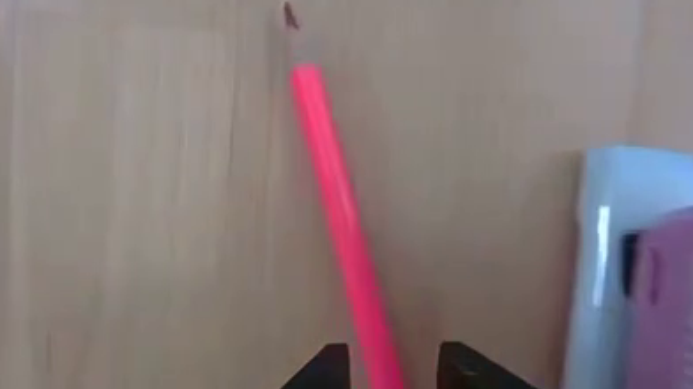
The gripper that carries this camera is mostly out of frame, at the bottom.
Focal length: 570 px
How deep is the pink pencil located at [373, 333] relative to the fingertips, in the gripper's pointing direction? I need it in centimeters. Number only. 2.3
